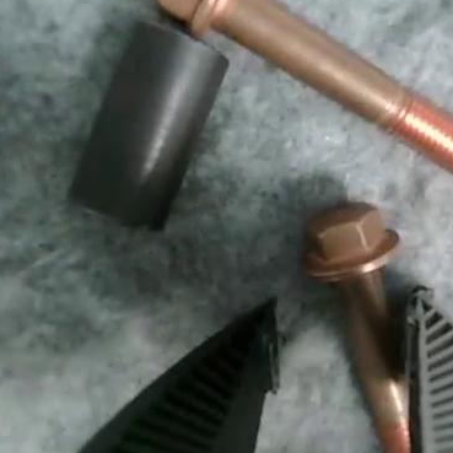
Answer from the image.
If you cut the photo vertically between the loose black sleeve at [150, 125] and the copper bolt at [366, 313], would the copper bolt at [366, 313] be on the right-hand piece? yes
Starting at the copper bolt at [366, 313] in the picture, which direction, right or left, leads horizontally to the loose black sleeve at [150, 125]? left
